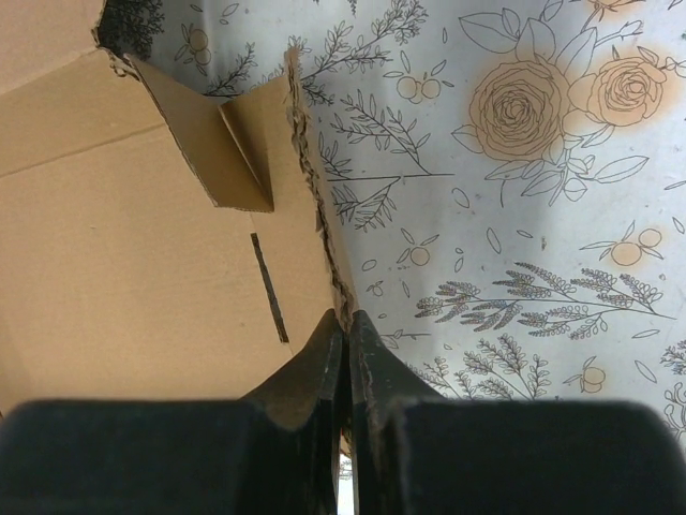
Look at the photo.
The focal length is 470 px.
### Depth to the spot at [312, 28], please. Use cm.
20.9 cm

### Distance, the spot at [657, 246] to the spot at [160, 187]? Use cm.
23.5 cm

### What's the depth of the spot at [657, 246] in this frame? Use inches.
7.6 in

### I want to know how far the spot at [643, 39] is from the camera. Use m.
0.176 m

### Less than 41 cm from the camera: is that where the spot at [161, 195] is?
Yep

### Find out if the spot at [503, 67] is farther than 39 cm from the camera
Nope

